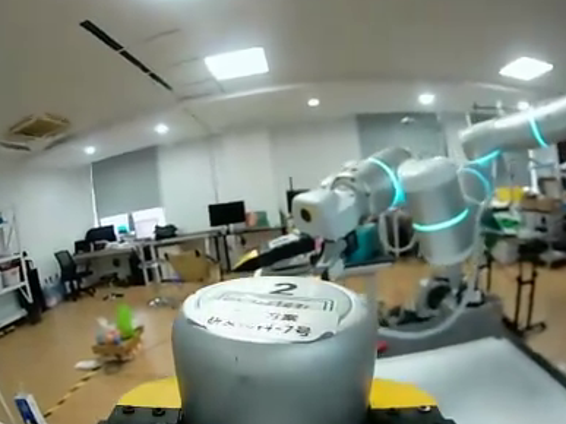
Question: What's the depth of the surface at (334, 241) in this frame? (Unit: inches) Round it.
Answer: 18 in

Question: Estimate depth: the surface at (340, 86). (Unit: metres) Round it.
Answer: 3.85 m

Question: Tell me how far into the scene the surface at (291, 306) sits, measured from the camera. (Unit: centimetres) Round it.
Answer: 7 cm

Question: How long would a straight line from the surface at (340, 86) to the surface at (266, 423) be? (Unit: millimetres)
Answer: 4240 mm

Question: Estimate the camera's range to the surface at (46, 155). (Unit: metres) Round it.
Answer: 3.91 m

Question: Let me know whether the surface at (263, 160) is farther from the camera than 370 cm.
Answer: yes

